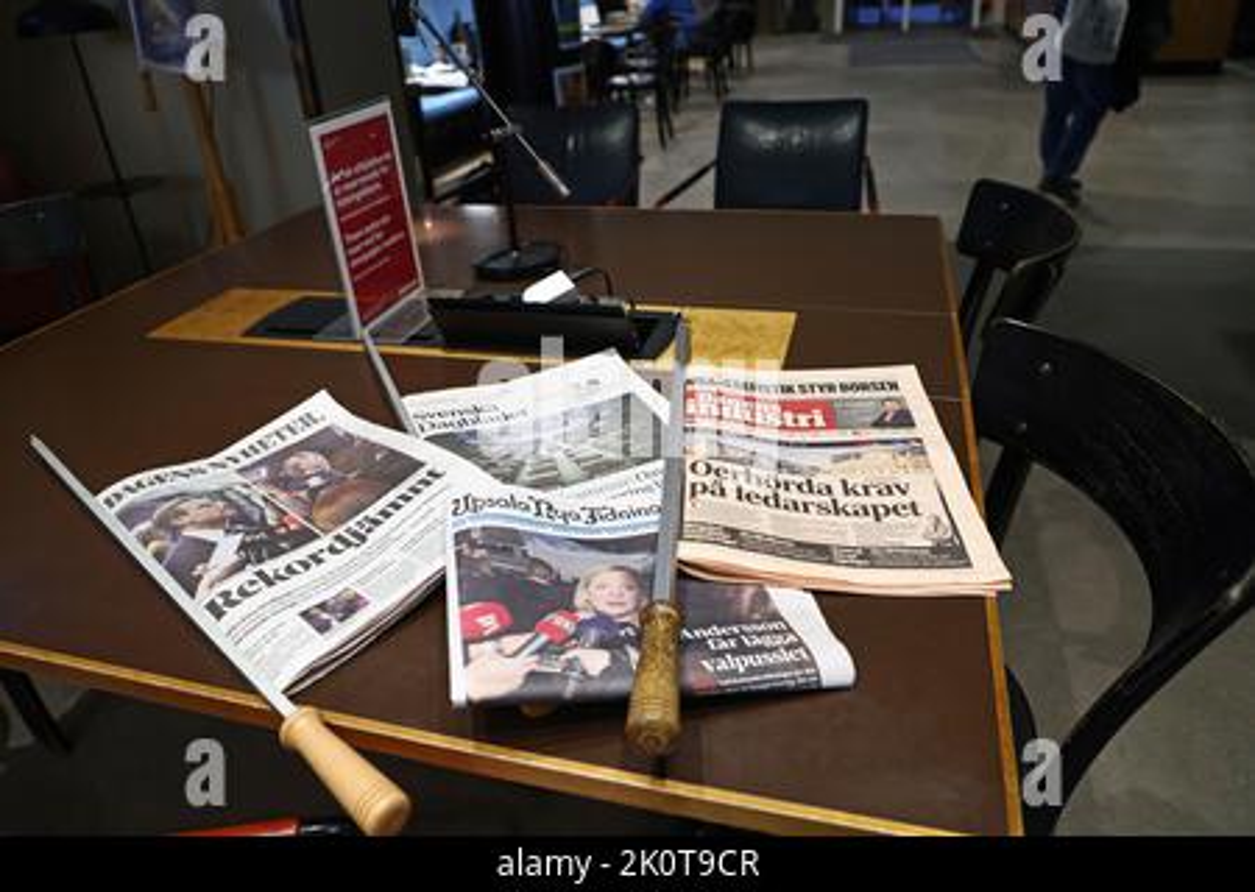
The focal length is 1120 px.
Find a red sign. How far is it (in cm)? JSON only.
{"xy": [366, 207], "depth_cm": 156.5}
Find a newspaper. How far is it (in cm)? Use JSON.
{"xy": [595, 600], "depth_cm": 97.7}
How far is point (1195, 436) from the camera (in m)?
1.10
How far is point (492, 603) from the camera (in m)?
0.97
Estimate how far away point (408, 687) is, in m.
0.96
